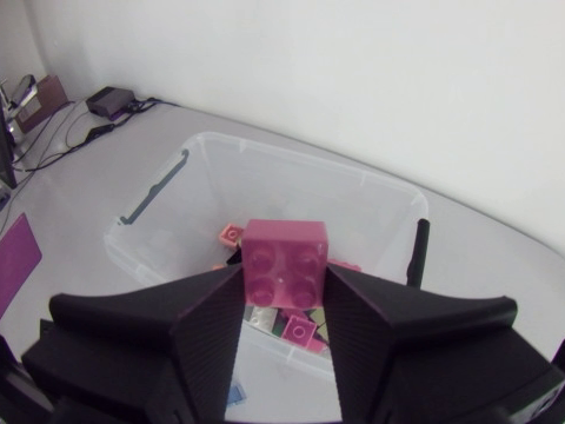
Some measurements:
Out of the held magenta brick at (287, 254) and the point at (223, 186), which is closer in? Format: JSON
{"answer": "held magenta brick at (287, 254)"}
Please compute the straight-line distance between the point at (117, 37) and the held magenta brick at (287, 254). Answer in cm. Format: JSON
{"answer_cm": 99.4}
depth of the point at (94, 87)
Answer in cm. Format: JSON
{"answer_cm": 99.6}
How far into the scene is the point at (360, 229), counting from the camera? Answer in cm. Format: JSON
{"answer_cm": 30.6}
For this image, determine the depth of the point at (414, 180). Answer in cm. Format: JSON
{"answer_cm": 49.4}
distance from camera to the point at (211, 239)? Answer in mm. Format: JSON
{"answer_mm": 407}
